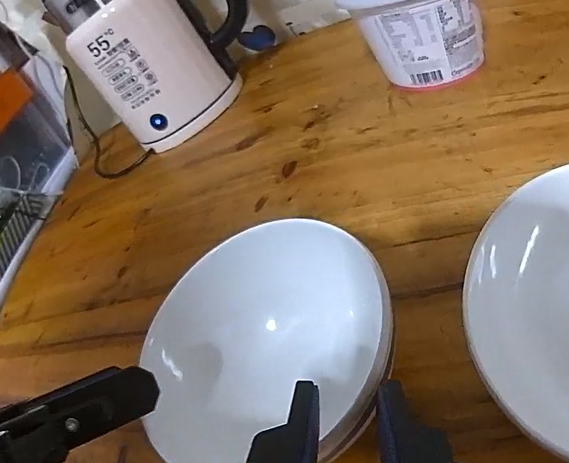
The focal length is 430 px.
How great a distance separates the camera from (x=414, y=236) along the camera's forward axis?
0.740 ft

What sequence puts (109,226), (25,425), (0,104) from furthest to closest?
(0,104) → (109,226) → (25,425)

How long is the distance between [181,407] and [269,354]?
0.046 m

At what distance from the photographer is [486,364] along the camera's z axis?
10.5 centimetres

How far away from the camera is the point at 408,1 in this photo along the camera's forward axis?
0.248 metres

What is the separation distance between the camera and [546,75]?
0.858 feet

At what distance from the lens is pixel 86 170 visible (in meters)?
0.598

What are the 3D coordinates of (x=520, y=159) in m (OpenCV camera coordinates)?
(0.137, -0.046, 0.223)

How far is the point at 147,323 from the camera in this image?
11.42 inches

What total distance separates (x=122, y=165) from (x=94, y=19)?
204 mm

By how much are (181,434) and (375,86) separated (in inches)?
12.08

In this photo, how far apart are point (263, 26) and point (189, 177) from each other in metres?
0.257

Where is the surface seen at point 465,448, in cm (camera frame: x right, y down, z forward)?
(7.1, 8.6, 14.2)

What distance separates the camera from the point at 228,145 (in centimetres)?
40.0

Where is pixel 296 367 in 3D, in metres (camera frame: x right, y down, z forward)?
(0.004, 0.057, 0.174)

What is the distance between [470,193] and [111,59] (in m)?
0.366

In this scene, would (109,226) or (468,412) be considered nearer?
(468,412)

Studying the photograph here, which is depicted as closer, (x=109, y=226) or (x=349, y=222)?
(x=349, y=222)

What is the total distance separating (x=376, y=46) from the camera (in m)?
0.306

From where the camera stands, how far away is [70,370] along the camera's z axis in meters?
0.308

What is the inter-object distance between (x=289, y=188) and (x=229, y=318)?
136mm

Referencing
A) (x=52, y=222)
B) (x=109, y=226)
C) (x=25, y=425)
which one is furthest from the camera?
(x=52, y=222)

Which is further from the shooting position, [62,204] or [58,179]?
[58,179]
